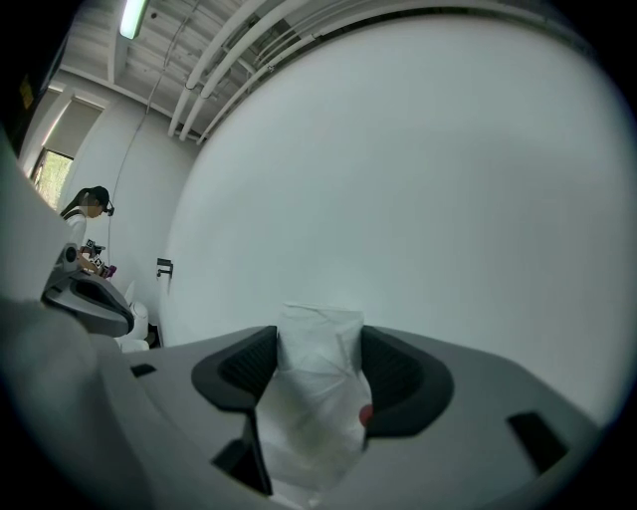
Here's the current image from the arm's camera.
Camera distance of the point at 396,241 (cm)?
about 13 centimeters
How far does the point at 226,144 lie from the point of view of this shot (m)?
about 0.57 meters
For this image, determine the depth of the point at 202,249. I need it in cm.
about 39 centimeters
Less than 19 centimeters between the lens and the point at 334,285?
yes
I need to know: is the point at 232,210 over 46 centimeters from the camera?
no
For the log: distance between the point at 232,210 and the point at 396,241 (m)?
about 0.35 meters
